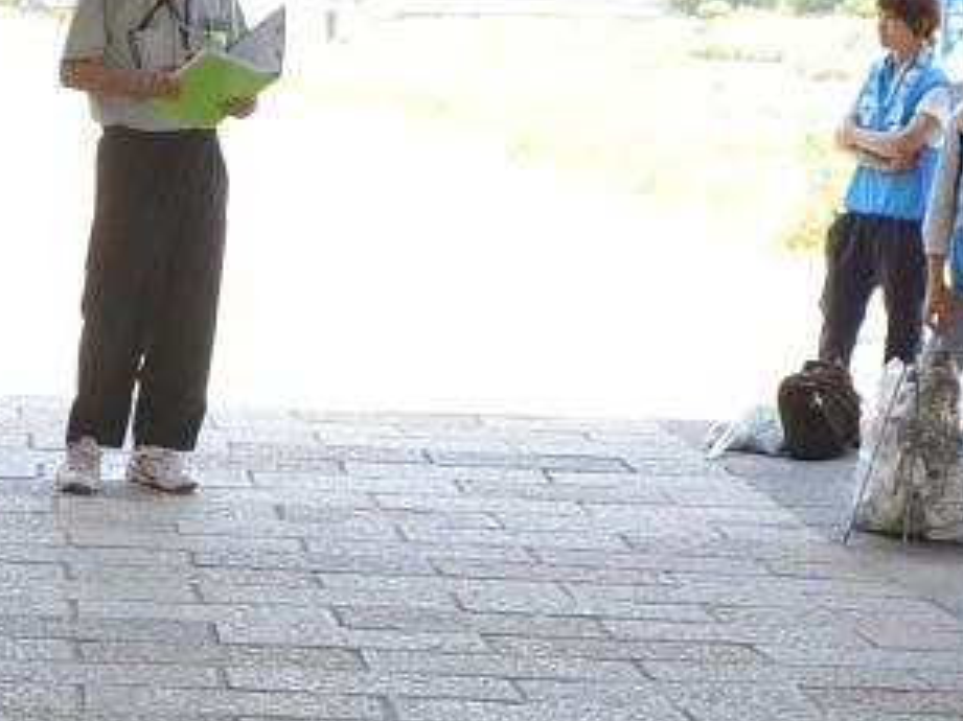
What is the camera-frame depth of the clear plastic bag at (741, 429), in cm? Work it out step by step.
Edge pixels: (708, 444), (783, 444)
Real size parallel to the image plane ≈ 24.8 cm
Apparent size = 783 - 708 = 75 px
Focal length ≈ 3120 px
Distance from the camera = focal length × real size / apparent size = 3120 × 24.8 / 75 = 1031.7 cm
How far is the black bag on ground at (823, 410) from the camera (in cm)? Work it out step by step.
Edge pixels: (818, 361), (818, 461)
Real size parallel to the image plane ≈ 33.2 cm
Apparent size = 461 - 361 = 100 px
Distance from the camera = focal length × real size / apparent size = 3120 × 33.2 / 100 = 1035.8 cm
